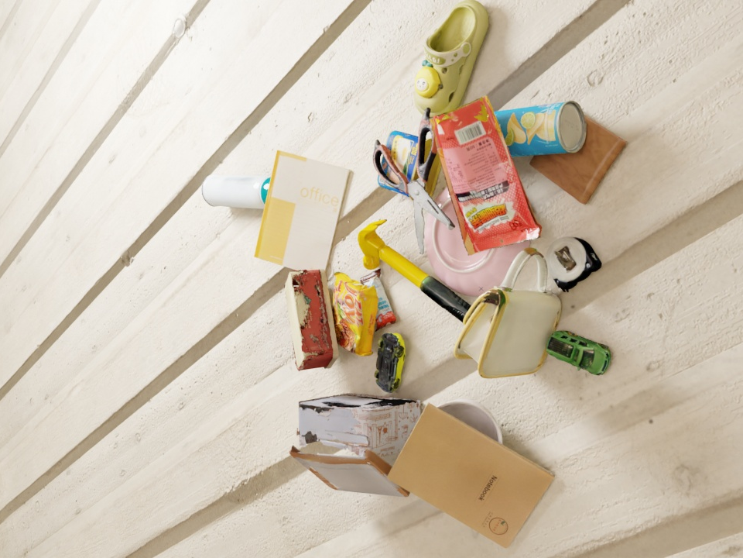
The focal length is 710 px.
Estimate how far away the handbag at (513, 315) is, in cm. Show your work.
Edge pixels: (541, 253), (459, 358)
Physical size ≈ 18.0 cm
Size in pixels = √((541 - 459)² + (358 - 253)²) = 133 px
Depth = focal length · physical size / size in pixels = 710 · 18.0 / 133 = 96.1 cm
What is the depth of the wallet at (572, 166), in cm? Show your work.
Edge pixels: (601, 124), (556, 185)
Physical size ≈ 10.5 cm
Size in pixels = √((601 - 556)² + (185 - 124)²) = 76 px
Depth = focal length · physical size / size in pixels = 710 · 10.5 / 76 = 98.1 cm
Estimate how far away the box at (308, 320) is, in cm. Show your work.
Edge pixels: (304, 270), (318, 367)
Physical size ≈ 17.2 cm
Size in pixels = √((318 - 304)² + (367 - 270)²) = 98 px
Depth = focal length · physical size / size in pixels = 710 · 17.2 / 98 = 124.6 cm
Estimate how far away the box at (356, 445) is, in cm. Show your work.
Edge pixels: (298, 413), (421, 413)
Physical size ≈ 20.0 cm
Size in pixels = 421 - 298 = 123 px
Depth = focal length · physical size / size in pixels = 710 · 20.0 / 123 = 115.4 cm
